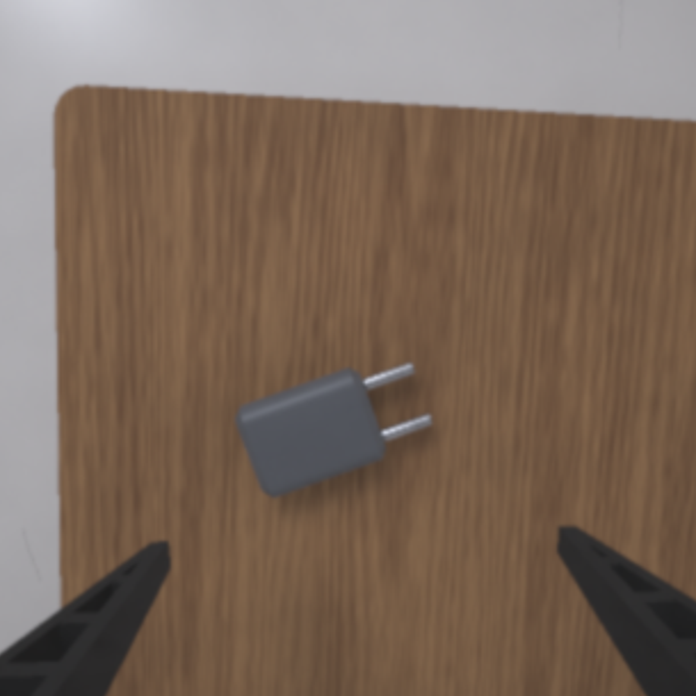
Range to the charger @ (318, 430)? I need it in meters. Round it. Just the number.
Answer: 0.20
Which is the closer of the two, the point at (318, 407) or the point at (617, 674)?
Answer: point at (318, 407)
Is the camera more than 0.1 m away from the point at (425, 327)? (yes/no)
Answer: Yes
